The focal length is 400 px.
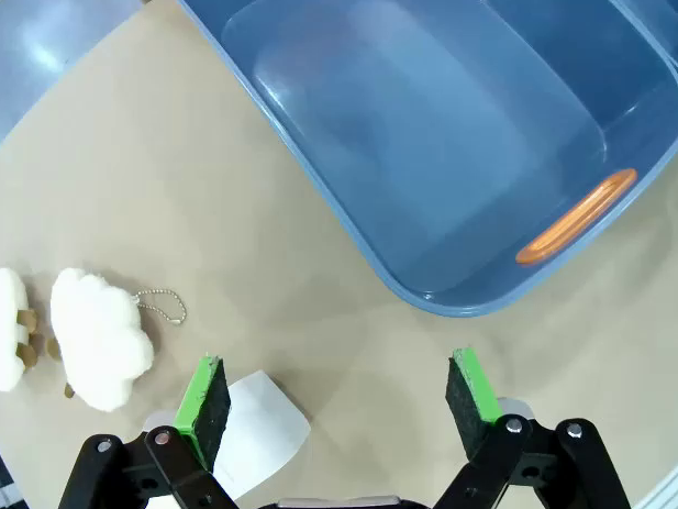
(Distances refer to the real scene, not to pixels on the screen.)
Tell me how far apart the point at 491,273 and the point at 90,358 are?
25.4 centimetres

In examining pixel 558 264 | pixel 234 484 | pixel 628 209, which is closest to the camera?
pixel 558 264

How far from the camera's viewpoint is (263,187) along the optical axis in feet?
0.85

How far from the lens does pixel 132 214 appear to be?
0.27 metres

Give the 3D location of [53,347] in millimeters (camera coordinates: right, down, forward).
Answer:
(-233, 76, 260)

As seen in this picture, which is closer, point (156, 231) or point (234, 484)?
point (234, 484)

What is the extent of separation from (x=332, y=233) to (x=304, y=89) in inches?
4.00

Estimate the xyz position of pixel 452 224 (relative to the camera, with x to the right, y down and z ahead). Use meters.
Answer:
(0.069, -0.018, 0.237)

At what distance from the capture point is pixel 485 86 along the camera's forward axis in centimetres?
24.5

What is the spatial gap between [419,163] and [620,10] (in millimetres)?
161

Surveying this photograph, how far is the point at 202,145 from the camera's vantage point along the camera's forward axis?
269 mm

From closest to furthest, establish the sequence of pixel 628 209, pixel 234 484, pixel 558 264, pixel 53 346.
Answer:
pixel 558 264 < pixel 234 484 < pixel 628 209 < pixel 53 346

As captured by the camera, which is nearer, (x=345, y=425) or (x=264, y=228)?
(x=345, y=425)

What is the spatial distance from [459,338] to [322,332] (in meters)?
0.09

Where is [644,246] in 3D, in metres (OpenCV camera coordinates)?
(0.219, -0.006, 0.226)

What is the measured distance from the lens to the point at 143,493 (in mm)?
90

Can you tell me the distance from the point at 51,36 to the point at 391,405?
238.0 centimetres

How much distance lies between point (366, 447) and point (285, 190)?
0.575ft

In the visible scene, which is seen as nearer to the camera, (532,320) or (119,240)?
(532,320)

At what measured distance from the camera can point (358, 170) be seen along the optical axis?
24.6cm

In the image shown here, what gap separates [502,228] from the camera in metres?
0.23

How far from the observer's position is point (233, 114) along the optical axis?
26.9cm

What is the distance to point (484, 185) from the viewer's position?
238 mm
